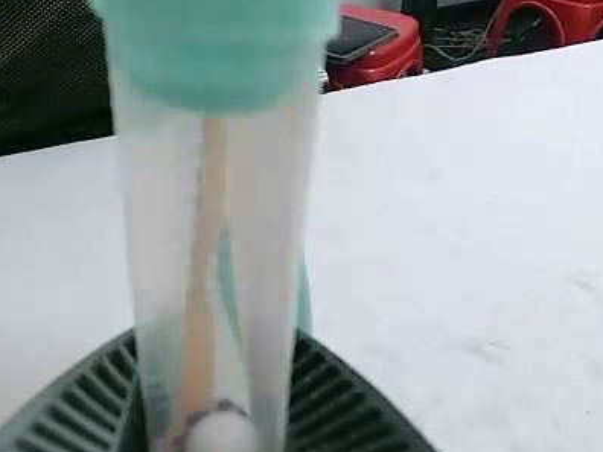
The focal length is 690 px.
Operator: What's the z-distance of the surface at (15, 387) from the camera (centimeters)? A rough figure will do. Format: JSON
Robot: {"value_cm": 31}
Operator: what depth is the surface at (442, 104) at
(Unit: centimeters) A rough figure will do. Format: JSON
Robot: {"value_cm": 51}
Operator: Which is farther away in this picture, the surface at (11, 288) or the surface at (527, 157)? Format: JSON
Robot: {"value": "surface at (527, 157)"}
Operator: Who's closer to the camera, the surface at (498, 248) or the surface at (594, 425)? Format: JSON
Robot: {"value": "surface at (594, 425)"}
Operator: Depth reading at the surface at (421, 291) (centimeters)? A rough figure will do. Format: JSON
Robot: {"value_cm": 35}
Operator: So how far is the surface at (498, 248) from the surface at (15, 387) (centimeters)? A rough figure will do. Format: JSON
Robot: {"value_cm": 25}
